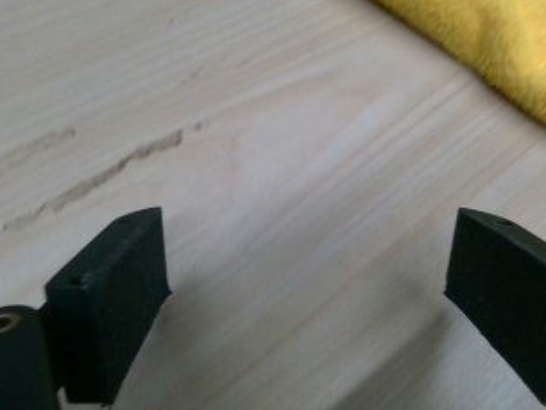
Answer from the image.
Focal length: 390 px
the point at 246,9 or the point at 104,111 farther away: point at 246,9
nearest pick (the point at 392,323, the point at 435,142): point at 392,323
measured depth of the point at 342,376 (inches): 3.9
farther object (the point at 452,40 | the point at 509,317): point at 452,40
